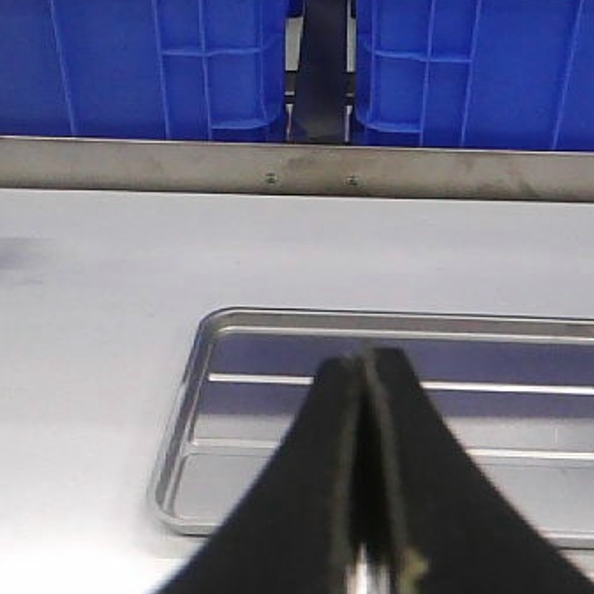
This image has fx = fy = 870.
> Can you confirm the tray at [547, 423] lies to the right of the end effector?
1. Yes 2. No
1. Yes
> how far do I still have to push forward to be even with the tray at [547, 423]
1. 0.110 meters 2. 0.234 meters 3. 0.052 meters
2. 0.234 meters
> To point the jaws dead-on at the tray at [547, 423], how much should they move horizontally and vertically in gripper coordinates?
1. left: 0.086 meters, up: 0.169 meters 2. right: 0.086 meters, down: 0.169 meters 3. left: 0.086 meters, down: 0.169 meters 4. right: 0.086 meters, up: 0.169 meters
2. right: 0.086 meters, down: 0.169 meters
